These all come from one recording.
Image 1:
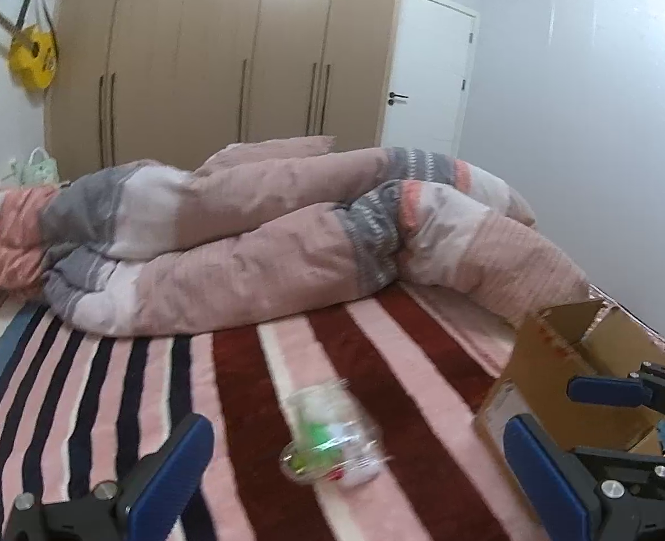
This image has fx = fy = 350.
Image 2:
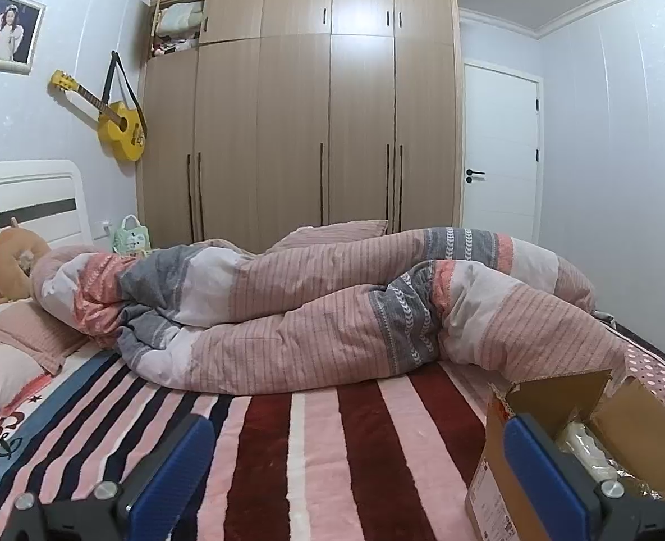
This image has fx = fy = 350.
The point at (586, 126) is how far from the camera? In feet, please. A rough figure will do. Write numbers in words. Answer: six feet
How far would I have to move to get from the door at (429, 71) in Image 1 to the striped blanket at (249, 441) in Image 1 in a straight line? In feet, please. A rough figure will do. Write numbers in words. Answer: ten feet
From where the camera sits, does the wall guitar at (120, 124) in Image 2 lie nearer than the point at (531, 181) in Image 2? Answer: yes
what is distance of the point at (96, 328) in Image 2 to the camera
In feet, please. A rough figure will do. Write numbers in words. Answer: two feet
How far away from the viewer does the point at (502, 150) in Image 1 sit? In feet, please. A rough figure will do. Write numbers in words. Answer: eight feet
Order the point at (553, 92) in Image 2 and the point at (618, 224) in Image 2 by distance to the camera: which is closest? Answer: the point at (618, 224) in Image 2
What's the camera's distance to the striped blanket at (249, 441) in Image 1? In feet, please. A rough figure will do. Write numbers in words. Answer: one foot
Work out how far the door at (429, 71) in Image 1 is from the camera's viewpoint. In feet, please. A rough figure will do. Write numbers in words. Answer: eight feet
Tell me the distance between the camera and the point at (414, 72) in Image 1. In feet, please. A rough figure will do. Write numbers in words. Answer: eight feet
